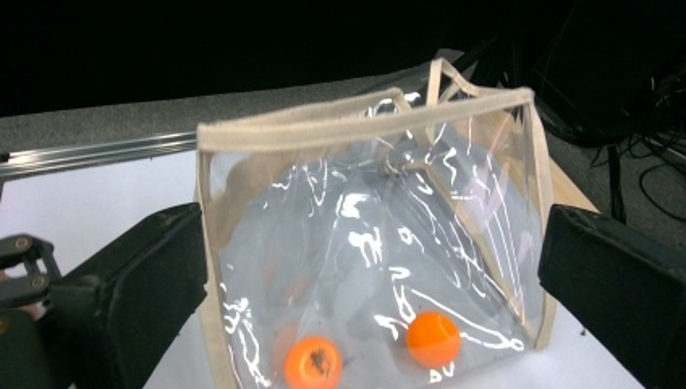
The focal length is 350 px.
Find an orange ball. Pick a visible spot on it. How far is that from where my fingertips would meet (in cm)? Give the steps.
Where the fingertips would meet: pixel (370, 214), depth ≈ 11.2 cm
Orange ball: pixel (432, 337), depth ≈ 26.2 cm
Ahead = object depth - fingertip depth = 26.2 - 11.2 = 15.0 cm
Right of the fingertips ≈ 5.9 cm
Down from the fingertips ≈ 10.1 cm
Distance = √(ahead² + right² + down²) = √(15.0² + 5.9² + 10.1²) = 19.0 cm
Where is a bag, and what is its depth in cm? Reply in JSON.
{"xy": [374, 198], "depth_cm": 36.7}
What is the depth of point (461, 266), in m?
0.329
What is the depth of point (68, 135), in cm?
119.5
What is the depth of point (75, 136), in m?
1.196
